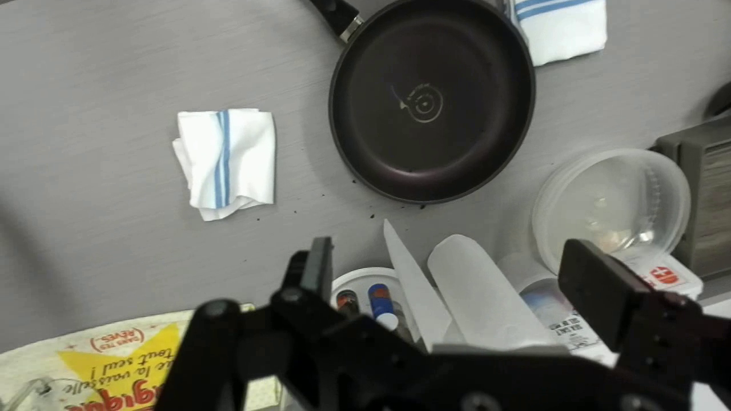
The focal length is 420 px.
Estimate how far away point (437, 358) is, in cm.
8.5
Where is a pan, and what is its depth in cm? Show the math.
Position in the image: (432, 102)
Endpoints: (329, 101), (534, 101)
Span in the image = 534 - 329 = 205 px
Physical span ≈ 29.2 cm
Distance from the camera = focal length × physical span / span in the image = 420 × 29.2 / 205 = 59.8 cm
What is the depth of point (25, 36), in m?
0.568
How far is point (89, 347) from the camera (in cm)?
75.4
